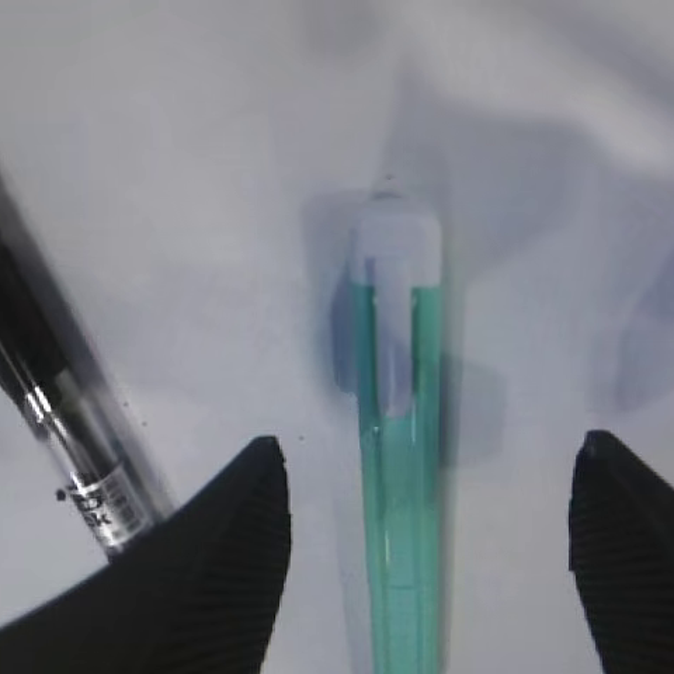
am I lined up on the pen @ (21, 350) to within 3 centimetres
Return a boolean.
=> False
